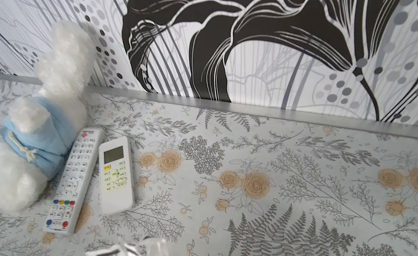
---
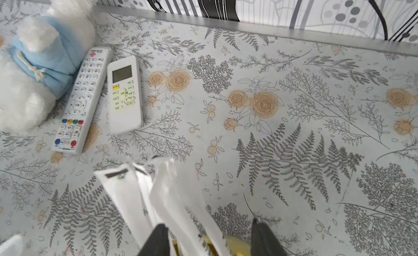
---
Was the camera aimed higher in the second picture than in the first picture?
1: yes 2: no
2
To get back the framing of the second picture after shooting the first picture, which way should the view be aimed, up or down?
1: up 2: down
2
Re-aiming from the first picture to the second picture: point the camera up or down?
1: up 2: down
2
